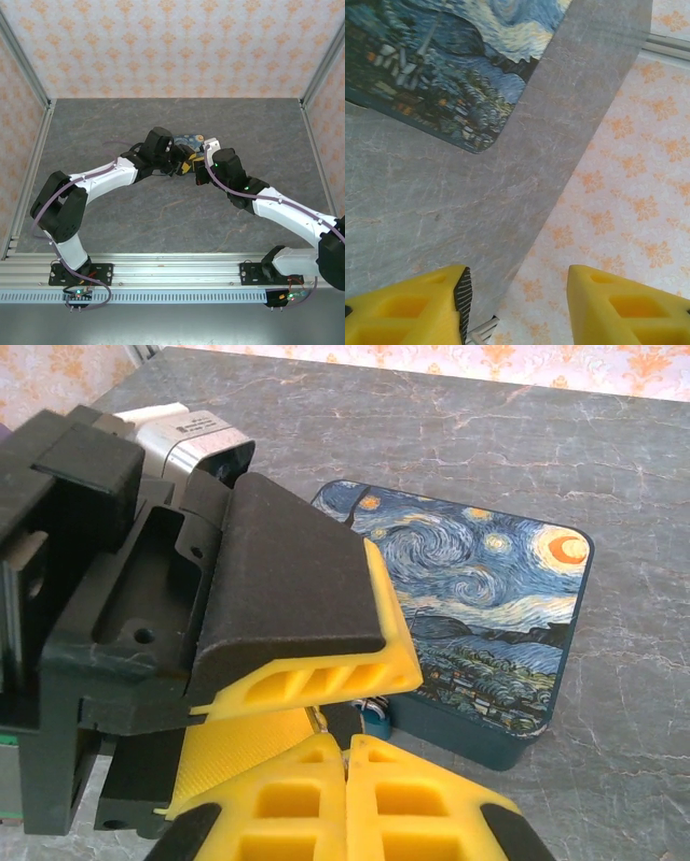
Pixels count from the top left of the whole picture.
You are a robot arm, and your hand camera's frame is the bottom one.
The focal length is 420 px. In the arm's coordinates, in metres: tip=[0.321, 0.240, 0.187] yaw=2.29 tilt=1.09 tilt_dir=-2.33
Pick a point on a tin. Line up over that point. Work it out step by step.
Tin: pixel (486, 603)
Going straight down, the gripper lands at: (406, 843)
Gap right in the picture ~ 0.055 m
Gap up in the picture ~ 0.101 m
Picture right, in the arm's axes = (cos(yaw), sin(yaw)) = (cos(2.29), sin(2.29)) = (-0.659, 0.752)
Picture up, in the arm's axes = (-sin(yaw), cos(yaw)) = (-0.752, -0.659)
Move = gap right * picture right + gap up * picture up = 0.055 * (-0.659, 0.752) + 0.101 * (-0.752, -0.659) = (-0.112, -0.025) m
Goal = tip + move = (0.321, 0.240) + (-0.112, -0.025) = (0.209, 0.215) m
Distance to move = sqrt((-0.112)**2 + (-0.025)**2) = 0.115 m
Lined up before the move (within 0.02 m)? 0.115 >= 0.02, so no
